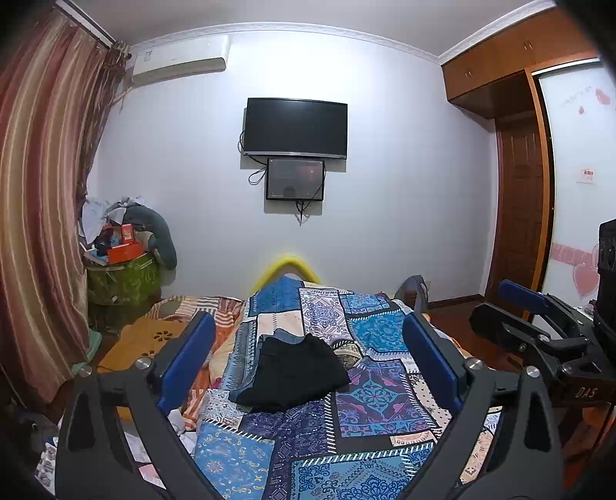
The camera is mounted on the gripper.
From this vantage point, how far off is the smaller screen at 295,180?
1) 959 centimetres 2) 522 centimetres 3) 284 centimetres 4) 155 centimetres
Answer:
4
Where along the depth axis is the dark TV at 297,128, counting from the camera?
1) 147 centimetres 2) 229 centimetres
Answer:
1
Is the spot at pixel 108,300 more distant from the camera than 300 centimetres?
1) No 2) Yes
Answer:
1
